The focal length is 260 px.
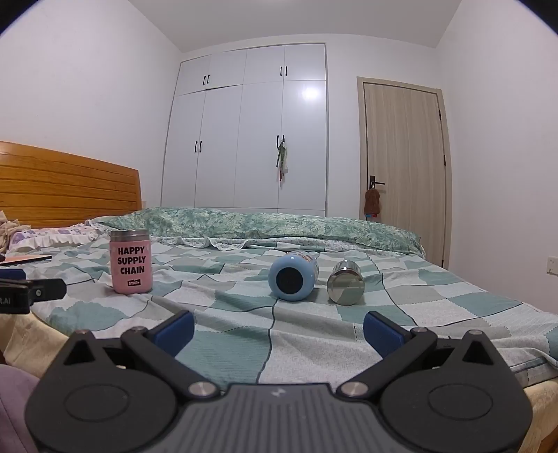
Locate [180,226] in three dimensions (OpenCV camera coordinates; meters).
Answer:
(-0.536, -0.124, 1.297)

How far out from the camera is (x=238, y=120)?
2.327 meters

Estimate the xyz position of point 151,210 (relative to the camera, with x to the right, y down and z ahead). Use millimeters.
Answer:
(-779, -238, 1411)

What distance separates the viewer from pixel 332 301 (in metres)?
0.427

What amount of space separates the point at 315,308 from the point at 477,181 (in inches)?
81.69

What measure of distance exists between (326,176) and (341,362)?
7.262ft

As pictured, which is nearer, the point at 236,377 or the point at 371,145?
the point at 236,377

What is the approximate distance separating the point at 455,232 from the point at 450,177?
1.754ft

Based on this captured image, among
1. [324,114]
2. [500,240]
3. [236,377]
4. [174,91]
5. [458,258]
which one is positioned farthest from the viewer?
[174,91]

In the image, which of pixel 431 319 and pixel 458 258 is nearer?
pixel 431 319

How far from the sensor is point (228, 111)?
233.2 cm

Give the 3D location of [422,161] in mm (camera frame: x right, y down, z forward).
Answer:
(1328, -838, 2081)

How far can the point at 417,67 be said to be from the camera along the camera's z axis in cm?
195.0

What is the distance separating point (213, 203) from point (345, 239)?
1701 millimetres

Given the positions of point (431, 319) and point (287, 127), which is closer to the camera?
point (431, 319)

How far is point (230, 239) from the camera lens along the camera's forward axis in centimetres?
114.4

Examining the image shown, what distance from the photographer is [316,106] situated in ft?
7.190

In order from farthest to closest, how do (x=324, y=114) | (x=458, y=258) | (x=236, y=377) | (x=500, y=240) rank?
(x=324, y=114) > (x=458, y=258) > (x=500, y=240) > (x=236, y=377)

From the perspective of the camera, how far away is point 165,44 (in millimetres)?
1995

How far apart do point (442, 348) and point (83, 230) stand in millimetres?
1481

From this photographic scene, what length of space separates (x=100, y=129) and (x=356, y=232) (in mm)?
2036

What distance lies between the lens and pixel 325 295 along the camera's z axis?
0.468 metres

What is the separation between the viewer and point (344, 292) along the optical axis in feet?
1.360
